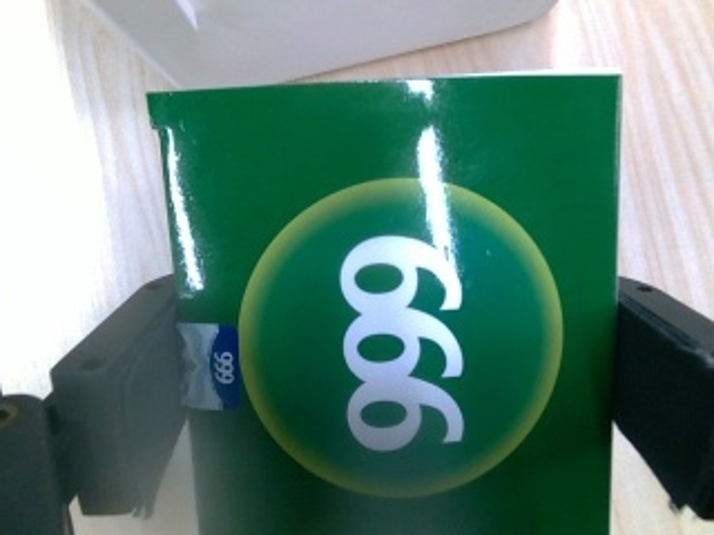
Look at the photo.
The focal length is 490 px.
what is distance of the point at (534, 455) to the camera
I need it in cm. Digits only.
8.4

Does the glossy green box at (393, 335) lie beyond 20 cm of the camera? Reply YES or NO.
NO

What's the range from the camera to the point at (36, 308)? I need it in cm. Digits only.
19.6

Depth to the point at (474, 478), please. I need it in cm. Digits only.
8.4

Depth to the point at (251, 310), please. I need it in cm. Digits only.
8.0

Which is at less depth: the point at (587, 186) or the point at (695, 181)?
point at (587, 186)

Say whether the point at (500, 246) is located less than 10 cm from the camera that shot this. Reply YES or NO.
YES

